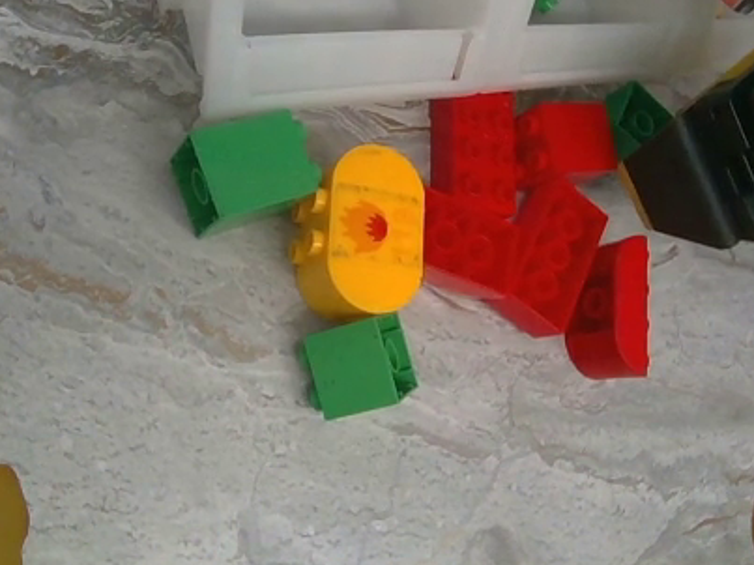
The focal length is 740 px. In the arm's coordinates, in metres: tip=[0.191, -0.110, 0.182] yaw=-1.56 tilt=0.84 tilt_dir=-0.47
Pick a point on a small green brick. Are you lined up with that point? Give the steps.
Small green brick: pixel (638, 116)
Going straight down, the gripper lands at: (145, 463)
Offset right in the picture ≈ 0.210 m
Offset up in the picture ≈ 0.154 m
Picture right, in the arm's axes = (cos(yaw), sin(yaw)) = (cos(-1.56), sin(-1.56)) = (0.011, -1.000)
Picture up, in the arm's axes = (-sin(yaw), cos(yaw)) = (1.000, 0.011)
Move = offset right × picture right + offset up × picture up = 0.210 × (0.011, -1.000) + 0.154 × (1.000, 0.011) = (0.156, -0.208) m
Target = tip + move = (0.191, -0.110) + (0.156, -0.208) = (0.347, -0.318) m
Length of the move = √(0.156² + (-0.208)²) = 0.260 m
Lined up (within 0.02 m)? 0.260 ≥ 0.02, so no
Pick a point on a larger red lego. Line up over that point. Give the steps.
Larger red lego: pixel (560, 223)
Going straight down, the gripper lands at: (145, 463)
Offset right in the picture ≈ 0.164 m
Offset up in the picture ≈ 0.098 m
Picture right, in the arm's axes = (cos(yaw), sin(yaw)) = (cos(-1.56), sin(-1.56)) = (0.011, -1.000)
Picture up, in the arm's axes = (-sin(yaw), cos(yaw)) = (1.000, 0.011)
Move = offset right × picture right + offset up × picture up = 0.164 × (0.011, -1.000) + 0.098 × (1.000, 0.011) = (0.100, -0.163) m
Target = tip + move = (0.191, -0.110) + (0.100, -0.163) = (0.291, -0.273) m
Length of the move = √(0.100² + (-0.163)²) = 0.191 m
Already lined up (within 0.02 m)? 0.191 ≥ 0.02, so no
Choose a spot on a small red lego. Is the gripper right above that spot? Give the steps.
Small red lego: pixel (610, 326)
Going straight down, the gripper lands at: (145, 463)
Offset right in the picture ≈ 0.184 m
Offset up in the picture ≈ 0.053 m
Picture right, in the arm's axes = (cos(yaw), sin(yaw)) = (cos(-1.56), sin(-1.56)) = (0.011, -1.000)
Picture up, in the arm's axes = (-sin(yaw), cos(yaw)) = (1.000, 0.011)
Move = offset right × picture right + offset up × picture up = 0.184 × (0.011, -1.000) + 0.053 × (1.000, 0.011) = (0.055, -0.183) m
Target = tip + move = (0.191, -0.110) + (0.055, -0.183) = (0.246, -0.293) m
Length of the move = √(0.055² + (-0.183)²) = 0.191 m
Lined up (within 0.02 m)? 0.191 ≥ 0.02, so no
